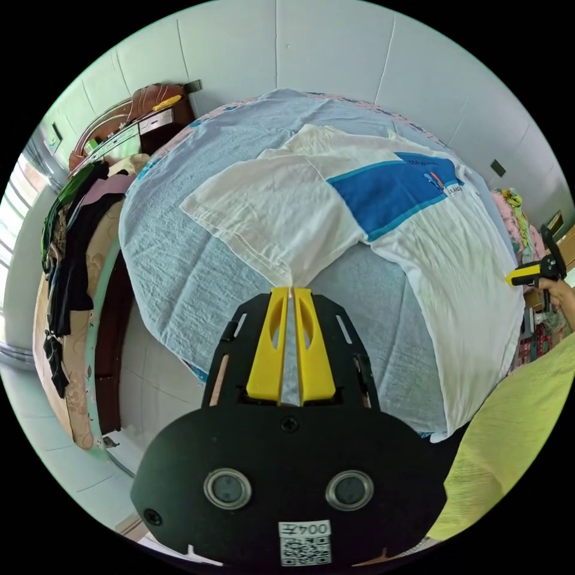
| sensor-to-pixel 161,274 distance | 21.9 cm |
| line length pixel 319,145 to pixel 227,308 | 41.8 cm |
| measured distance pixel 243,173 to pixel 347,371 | 32.3 cm |
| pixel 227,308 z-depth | 21.0 cm |
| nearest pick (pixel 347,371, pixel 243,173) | pixel 347,371 |
